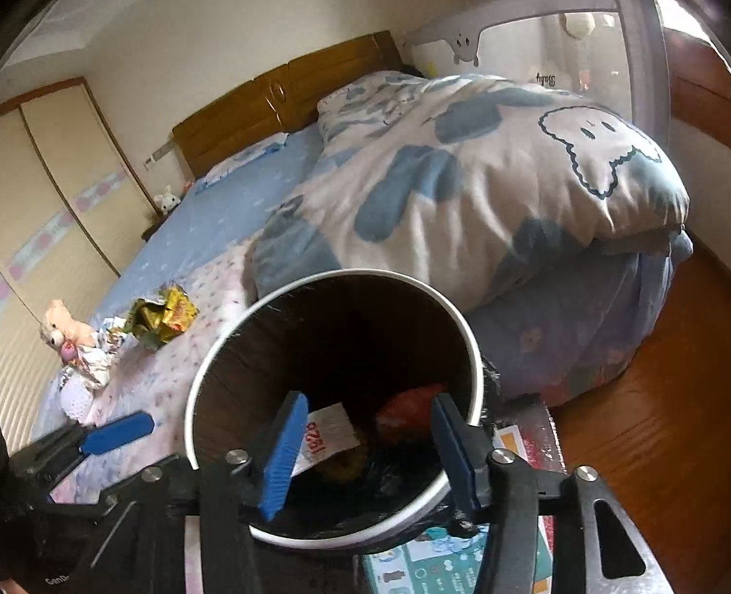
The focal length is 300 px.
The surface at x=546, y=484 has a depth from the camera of 0.06 meters.
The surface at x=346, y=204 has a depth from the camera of 0.33 meters.
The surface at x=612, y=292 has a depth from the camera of 0.33 meters.
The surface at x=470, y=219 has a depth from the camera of 0.25 meters.
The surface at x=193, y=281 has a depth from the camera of 0.42 meters.
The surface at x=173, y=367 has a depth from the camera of 0.27 meters.
